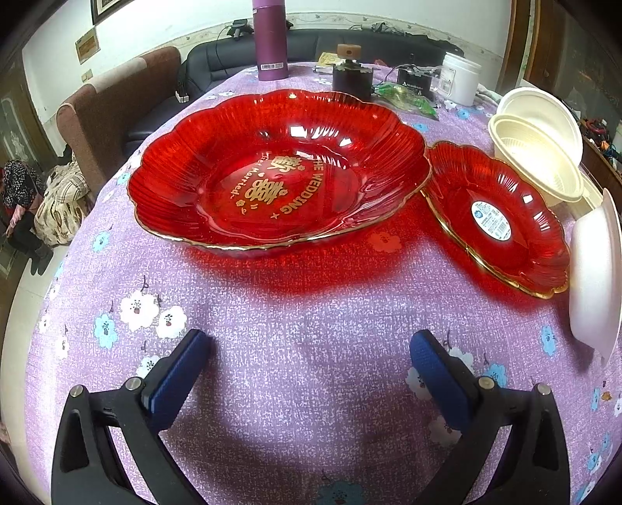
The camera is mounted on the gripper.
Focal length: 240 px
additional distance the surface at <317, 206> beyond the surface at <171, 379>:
90 millimetres
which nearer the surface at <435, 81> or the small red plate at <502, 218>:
the small red plate at <502, 218>
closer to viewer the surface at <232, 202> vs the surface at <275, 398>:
the surface at <275, 398>
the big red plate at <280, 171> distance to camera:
180 millimetres
